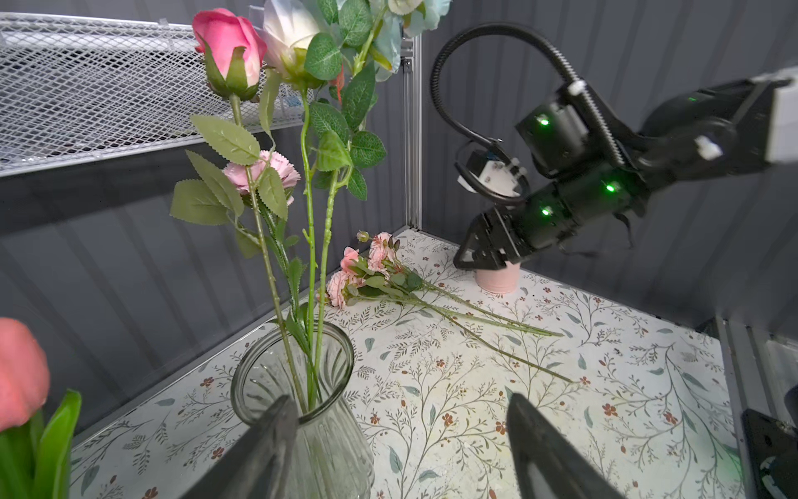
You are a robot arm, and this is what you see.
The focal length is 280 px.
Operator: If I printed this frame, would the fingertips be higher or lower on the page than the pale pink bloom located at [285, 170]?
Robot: lower
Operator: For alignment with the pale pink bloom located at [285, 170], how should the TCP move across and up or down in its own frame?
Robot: left by 108 millimetres, then up by 31 millimetres
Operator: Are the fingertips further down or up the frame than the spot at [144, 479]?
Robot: up
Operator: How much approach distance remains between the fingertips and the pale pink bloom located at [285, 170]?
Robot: around 208 millimetres
